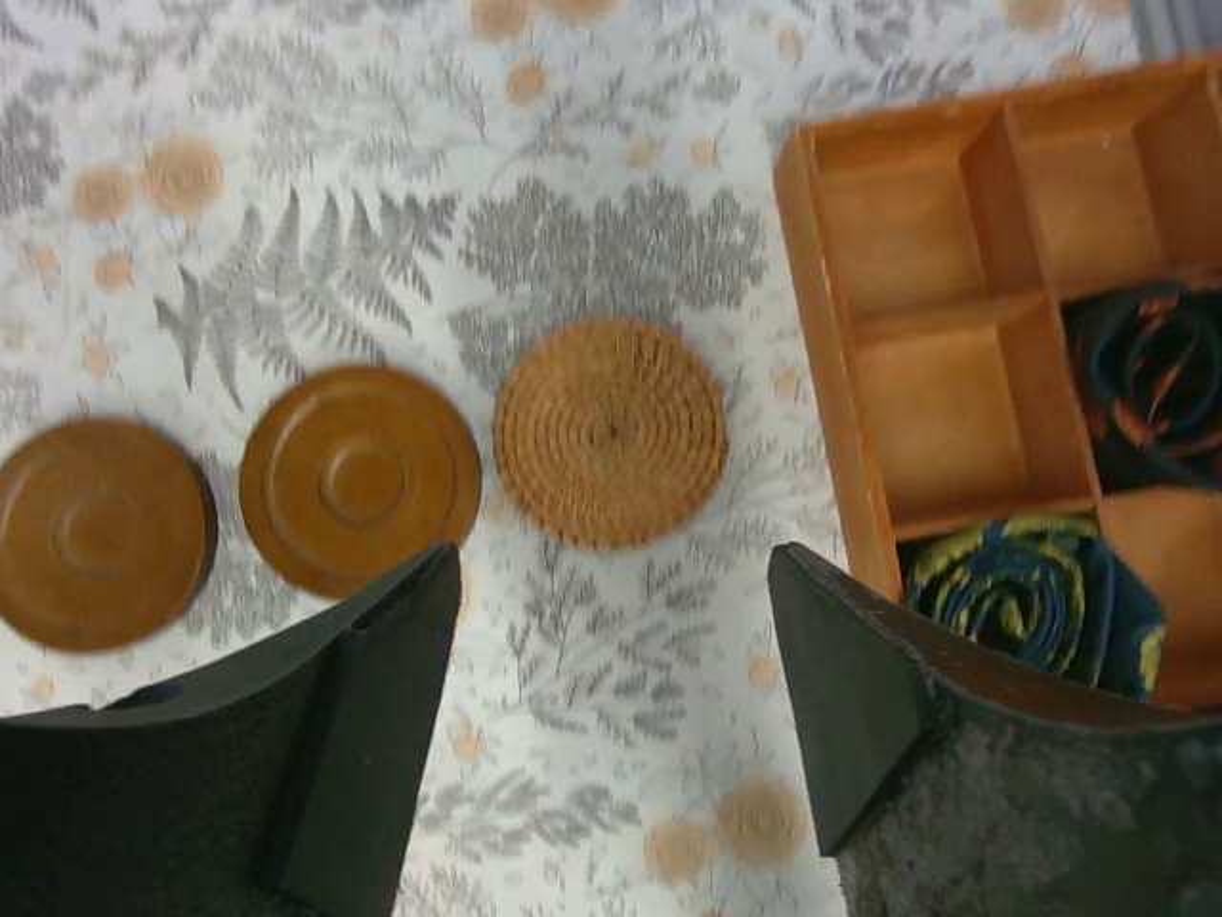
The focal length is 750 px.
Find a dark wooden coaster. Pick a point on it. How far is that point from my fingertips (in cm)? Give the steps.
Where the fingertips would meet: pixel (614, 560), depth ≈ 14.9 cm
Dark wooden coaster: pixel (107, 516), depth ≈ 34.3 cm
Ahead = object depth − fingertip depth = 34.3 − 14.9 = 19.4 cm
Right of the fingertips ≈ -23.6 cm
Down from the fingertips ≈ 0.4 cm
Distance = √(ahead² + right² + down²) = √(19.4² + (-23.6)² + 0.4²) = 30.6 cm
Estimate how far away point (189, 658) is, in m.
0.344
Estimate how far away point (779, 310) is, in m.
0.348
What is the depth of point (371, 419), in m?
0.340
